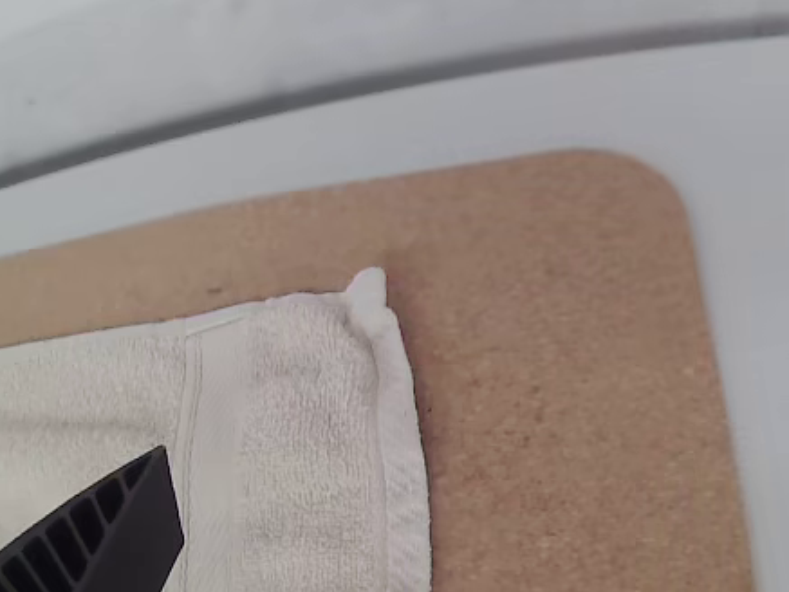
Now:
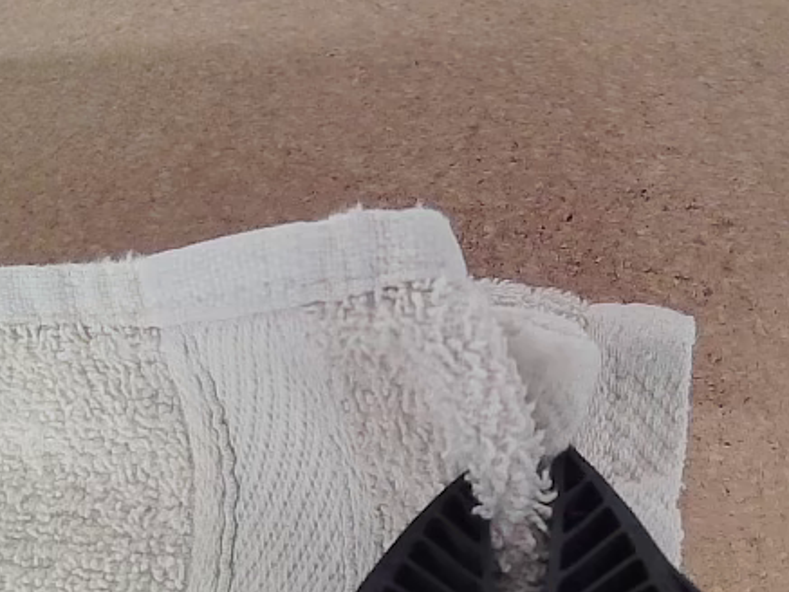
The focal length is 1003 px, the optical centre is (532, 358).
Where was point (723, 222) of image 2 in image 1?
[536, 393]
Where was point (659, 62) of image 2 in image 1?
[485, 294]
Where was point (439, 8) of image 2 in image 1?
[337, 291]
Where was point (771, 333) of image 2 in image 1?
[577, 458]
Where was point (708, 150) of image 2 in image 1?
[523, 347]
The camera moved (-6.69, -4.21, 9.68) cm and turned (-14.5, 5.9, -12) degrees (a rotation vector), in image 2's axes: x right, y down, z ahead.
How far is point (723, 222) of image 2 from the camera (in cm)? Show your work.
Match in image 1: (536, 393)
Lens distortion: small
With the camera's turn undone = (536, 393) rotated by (14.5, -5.9, 12) degrees = (451, 126)
Disparity in x = 451 − 723 = -272 px
Pixels from centre = 451 − 532 = -81 px
Depth = (focal length × move right − pixels from centre × move ahead) / disparity = (1003 × (-6.69) − (-81) × 9.68) / (-272) = (-6710.07 − (-784.08)) / (-272) = -5925.99 / (-272) = 21.8 cm
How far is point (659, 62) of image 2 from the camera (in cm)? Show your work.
Match in image 1: (485, 294)
Lens distortion: too large to triangulate
Estimated depth ≈ 22.7 cm
